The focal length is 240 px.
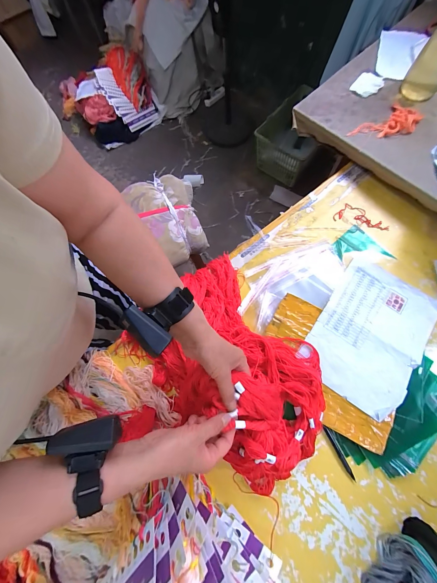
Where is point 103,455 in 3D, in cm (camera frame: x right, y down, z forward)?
(-12.7, 18.0, 26.2)

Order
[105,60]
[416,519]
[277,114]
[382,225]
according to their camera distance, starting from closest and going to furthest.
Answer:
[416,519] → [382,225] → [277,114] → [105,60]

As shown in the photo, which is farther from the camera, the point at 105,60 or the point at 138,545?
the point at 105,60

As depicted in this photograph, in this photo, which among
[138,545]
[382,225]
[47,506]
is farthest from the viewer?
[382,225]

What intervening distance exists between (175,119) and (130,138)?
11.85 inches

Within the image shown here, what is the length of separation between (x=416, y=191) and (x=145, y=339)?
66.5cm

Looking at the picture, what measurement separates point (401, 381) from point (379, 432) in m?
0.11

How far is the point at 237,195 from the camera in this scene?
135.2cm

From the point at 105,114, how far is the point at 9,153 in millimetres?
1657

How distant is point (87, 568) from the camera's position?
0.35 m

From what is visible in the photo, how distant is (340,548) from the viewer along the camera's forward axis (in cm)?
40.4

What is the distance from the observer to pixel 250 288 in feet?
1.75

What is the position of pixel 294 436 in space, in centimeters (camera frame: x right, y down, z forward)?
(13.2, 25.2, 41.4)

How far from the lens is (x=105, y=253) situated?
29.0cm

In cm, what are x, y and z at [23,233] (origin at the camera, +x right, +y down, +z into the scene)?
(-13.7, -4.1, 16.8)

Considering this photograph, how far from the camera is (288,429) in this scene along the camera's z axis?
1.435 ft

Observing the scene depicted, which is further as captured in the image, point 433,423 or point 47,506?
point 433,423

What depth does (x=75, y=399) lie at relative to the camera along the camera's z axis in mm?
429

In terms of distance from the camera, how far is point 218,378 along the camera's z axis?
342mm

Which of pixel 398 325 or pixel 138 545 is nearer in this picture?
pixel 138 545

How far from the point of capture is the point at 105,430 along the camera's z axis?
0.27 meters

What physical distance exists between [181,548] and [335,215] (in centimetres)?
65.9

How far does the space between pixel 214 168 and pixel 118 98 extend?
0.67 metres
